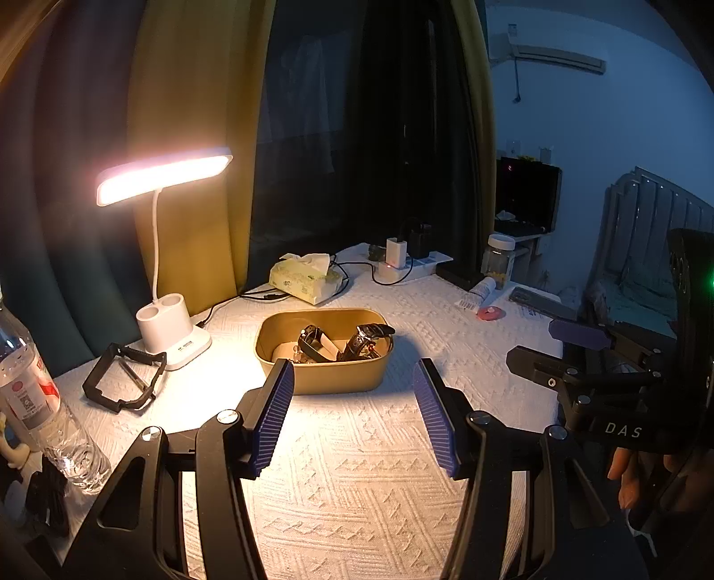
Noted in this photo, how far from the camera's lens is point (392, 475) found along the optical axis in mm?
214

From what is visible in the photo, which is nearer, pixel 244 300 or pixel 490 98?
pixel 244 300

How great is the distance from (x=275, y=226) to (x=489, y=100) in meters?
0.979

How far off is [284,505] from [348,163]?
52.22 inches

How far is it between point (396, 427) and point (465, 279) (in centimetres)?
38.5

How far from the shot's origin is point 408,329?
0.434 m

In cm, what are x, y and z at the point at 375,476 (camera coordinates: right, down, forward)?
(2.0, 17.1, 21.4)

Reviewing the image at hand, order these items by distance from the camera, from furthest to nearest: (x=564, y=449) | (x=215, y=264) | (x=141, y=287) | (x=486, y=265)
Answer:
(x=486, y=265)
(x=215, y=264)
(x=141, y=287)
(x=564, y=449)

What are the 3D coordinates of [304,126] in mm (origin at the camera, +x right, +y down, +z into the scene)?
(-226, -759, 1092)

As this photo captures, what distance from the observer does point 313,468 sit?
0.220m

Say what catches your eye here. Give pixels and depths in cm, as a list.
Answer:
- tan tray [339,379]: 29.7 cm

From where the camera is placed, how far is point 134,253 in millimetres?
346

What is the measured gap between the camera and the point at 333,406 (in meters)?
0.295

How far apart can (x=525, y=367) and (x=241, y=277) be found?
0.531 meters

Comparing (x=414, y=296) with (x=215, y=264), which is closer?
(x=215, y=264)

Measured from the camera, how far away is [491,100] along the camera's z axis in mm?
786

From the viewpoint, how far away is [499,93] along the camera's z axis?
1471 millimetres

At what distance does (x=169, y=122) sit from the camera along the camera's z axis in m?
0.286
